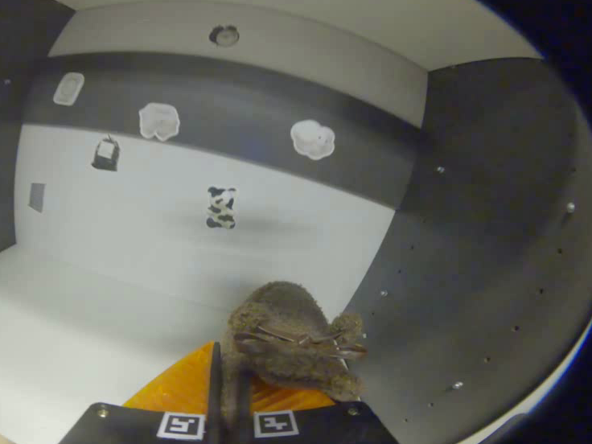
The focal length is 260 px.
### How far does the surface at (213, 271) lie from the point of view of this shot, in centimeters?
28.8 centimeters

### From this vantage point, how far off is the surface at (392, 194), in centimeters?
29.7 centimeters

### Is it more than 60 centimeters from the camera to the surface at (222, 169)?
Nope

